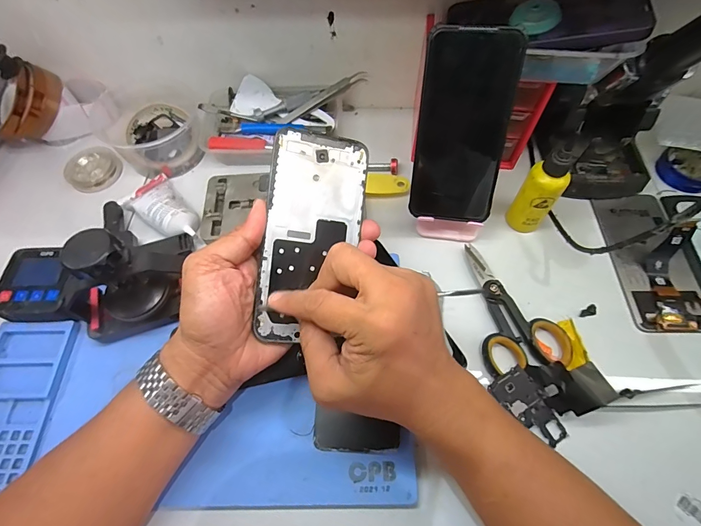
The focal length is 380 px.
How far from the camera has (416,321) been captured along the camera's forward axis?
224 millimetres

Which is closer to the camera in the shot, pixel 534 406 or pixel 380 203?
pixel 534 406

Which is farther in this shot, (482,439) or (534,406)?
(534,406)

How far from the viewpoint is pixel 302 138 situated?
286 mm

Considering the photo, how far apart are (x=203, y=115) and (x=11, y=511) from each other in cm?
40.4

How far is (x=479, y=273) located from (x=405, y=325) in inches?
7.46

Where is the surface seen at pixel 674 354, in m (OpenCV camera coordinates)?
(0.294, 0.083, 0.342)

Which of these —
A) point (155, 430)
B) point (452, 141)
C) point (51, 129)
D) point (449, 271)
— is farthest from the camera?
point (51, 129)

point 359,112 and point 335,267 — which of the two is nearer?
point 335,267

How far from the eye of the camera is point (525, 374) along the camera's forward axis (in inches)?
12.72

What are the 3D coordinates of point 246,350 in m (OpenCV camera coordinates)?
(-0.073, 0.062, 0.267)

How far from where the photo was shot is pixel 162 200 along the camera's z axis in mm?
407

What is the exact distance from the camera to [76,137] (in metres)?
0.50

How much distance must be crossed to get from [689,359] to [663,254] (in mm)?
102

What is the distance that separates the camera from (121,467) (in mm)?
244

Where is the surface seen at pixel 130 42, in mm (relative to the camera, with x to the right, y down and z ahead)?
(-257, -257, 440)

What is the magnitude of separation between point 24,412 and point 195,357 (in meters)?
0.20

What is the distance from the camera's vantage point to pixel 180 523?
29.4cm

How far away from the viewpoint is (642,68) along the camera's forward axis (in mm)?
334

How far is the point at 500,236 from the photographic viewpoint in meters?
0.41

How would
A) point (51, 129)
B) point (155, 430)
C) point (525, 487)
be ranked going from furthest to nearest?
point (51, 129) > point (155, 430) > point (525, 487)

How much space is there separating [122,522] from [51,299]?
208 mm

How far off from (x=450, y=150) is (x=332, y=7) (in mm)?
211
